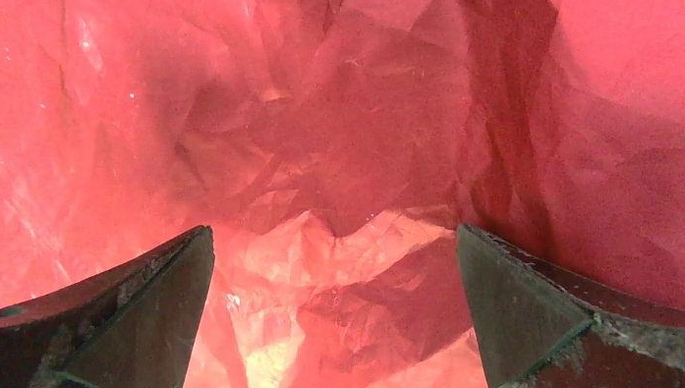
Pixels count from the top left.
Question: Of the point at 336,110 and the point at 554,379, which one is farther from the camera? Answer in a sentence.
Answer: Ranking the point at 554,379 and the point at 336,110 by depth, the farther comes out as the point at 336,110.

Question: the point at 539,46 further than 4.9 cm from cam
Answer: yes

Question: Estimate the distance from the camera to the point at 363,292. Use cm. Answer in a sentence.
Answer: The z-distance from the camera to the point at 363,292 is 15.5 cm.

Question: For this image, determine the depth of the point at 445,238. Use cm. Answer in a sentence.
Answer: The point at 445,238 sits 14.6 cm from the camera.

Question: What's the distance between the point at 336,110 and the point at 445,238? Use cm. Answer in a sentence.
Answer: distance from the point at 336,110 to the point at 445,238 is roughly 5.7 cm

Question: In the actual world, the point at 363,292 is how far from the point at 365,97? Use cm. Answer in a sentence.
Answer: In the real scene, the point at 363,292 and the point at 365,97 are separated by 6.9 cm, point to point.

